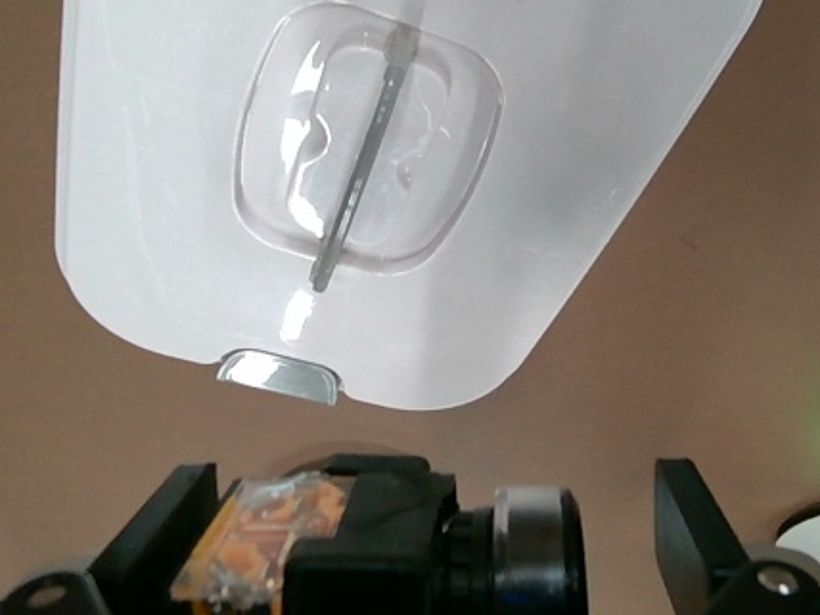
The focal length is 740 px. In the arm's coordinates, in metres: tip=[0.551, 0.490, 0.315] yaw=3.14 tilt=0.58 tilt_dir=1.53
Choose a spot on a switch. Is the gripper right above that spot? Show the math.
Switch: pixel (280, 376)
Where the gripper would land: (460, 94)
Gap right in the image ≈ -0.100 m
Gap up in the image ≈ -0.164 m
Image right, in the arm's axes = (cos(yaw), sin(yaw)) = (cos(3.14), sin(3.14)) = (-1.000, 0.002)
Image up, in the arm's axes = (-sin(yaw), cos(yaw)) = (-0.002, -1.000)
Move = gap right · image right + gap up · image up = -0.100 · (-1.000, 0.002) + (-0.164) · (-0.002, -1.000) = (0.100, 0.164) m
Target = tip + move = (0.551, 0.490) + (0.100, 0.164) = (0.651, 0.654) m
Length of the move = √(0.100² + 0.164²) = 0.192 m
Lined up (within 0.02 m)? 0.192 ≥ 0.02, so no
